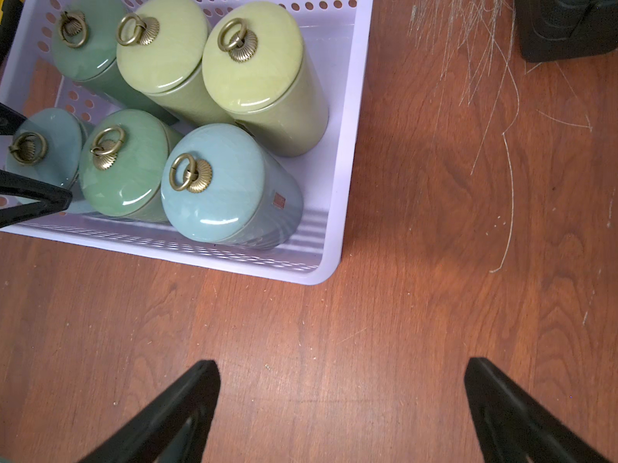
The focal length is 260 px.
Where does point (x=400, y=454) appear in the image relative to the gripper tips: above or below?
below

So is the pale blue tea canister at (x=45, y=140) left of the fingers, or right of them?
left

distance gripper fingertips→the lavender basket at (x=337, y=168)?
about 11.0 cm

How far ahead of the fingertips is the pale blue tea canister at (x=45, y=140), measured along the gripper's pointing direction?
about 14.3 cm

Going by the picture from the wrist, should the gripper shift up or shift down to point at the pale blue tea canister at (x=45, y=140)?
up

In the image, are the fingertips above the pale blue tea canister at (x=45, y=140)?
no

